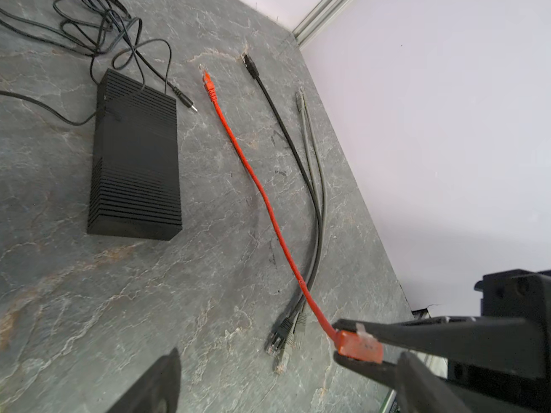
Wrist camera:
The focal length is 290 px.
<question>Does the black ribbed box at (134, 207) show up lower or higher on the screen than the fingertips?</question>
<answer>Higher</answer>
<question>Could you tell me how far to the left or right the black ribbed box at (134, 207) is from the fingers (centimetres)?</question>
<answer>Left: 11 cm</answer>
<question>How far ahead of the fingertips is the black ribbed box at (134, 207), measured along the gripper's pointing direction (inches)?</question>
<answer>Around 6 in</answer>
